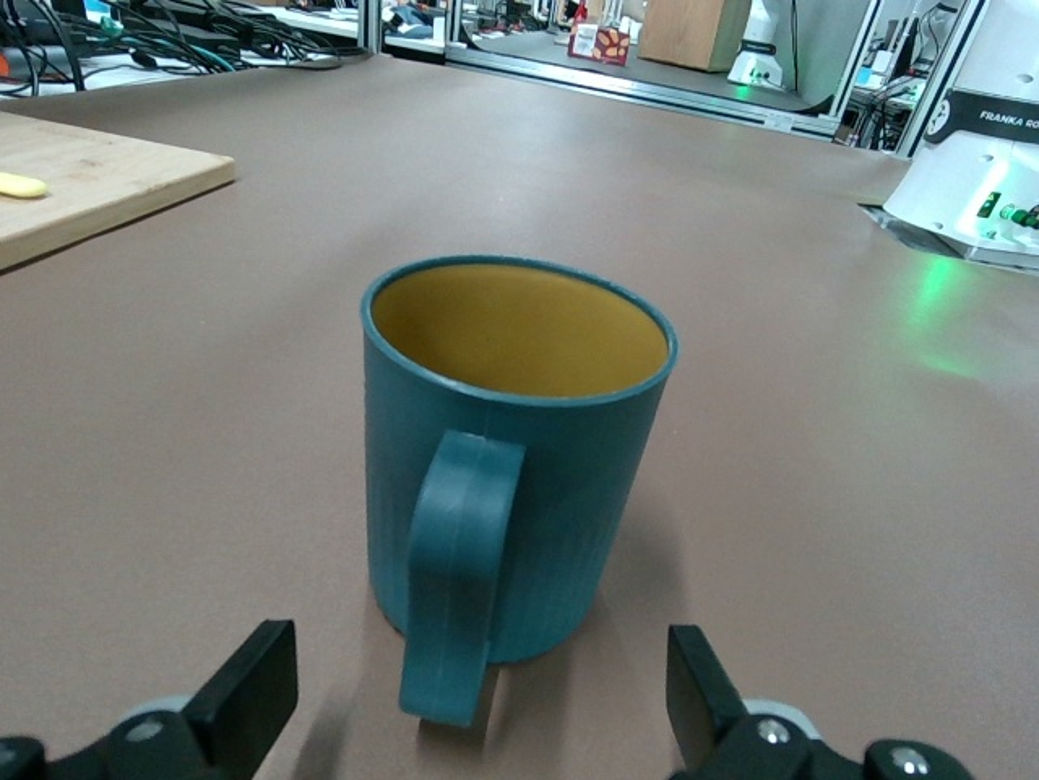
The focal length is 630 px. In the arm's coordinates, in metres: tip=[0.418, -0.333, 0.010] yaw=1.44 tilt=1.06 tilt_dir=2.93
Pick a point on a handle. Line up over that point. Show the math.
Handle: at (463, 507)
Where the gripper would land: (485, 635)
Gap right in the picture: about -0.009 m
Gap up in the picture: about -0.014 m, ignoring height (the point only appears above the landing spot because of the viewpoint)
Picture right, in the arm's axes = (cos(yaw), sin(yaw)) = (cos(1.44), sin(1.44)) = (0.130, 0.991)
Picture up, in the arm's axes = (-sin(yaw), cos(yaw)) = (-0.991, 0.130)
Move = gap right * picture right + gap up * picture up = -0.009 * (0.130, 0.991) + (-0.014) * (-0.991, 0.130) = (0.013, -0.011) m
Goal = tip + move = (0.418, -0.333) + (0.013, -0.011) = (0.431, -0.344) m
Distance to move = sqrt(0.013^2 + (-0.011)^2) = 0.017 m
Lined up to begin with (within 0.02 m)? 0.017 < 0.02, so yes
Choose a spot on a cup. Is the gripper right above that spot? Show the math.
Cup: at (517, 372)
Where the gripper would land: (485, 635)
Gap right in the picture: about 0.004 m
Gap up in the picture: about 0.072 m
Picture right, in the arm's axes = (cos(yaw), sin(yaw)) = (cos(1.44), sin(1.44)) = (0.130, 0.991)
Picture up, in the arm's axes = (-sin(yaw), cos(yaw)) = (-0.991, 0.130)
Move = gap right * picture right + gap up * picture up = 0.004 * (0.130, 0.991) + 0.072 * (-0.991, 0.130) = (-0.071, 0.013) m
Goal = tip + move = (0.418, -0.333) + (-0.071, 0.013) = (0.347, -0.320) m
Distance to move = sqrt((-0.071)^2 + 0.013^2) = 0.072 m
Lined up (within 0.02 m)? 0.072 >= 0.02, so no
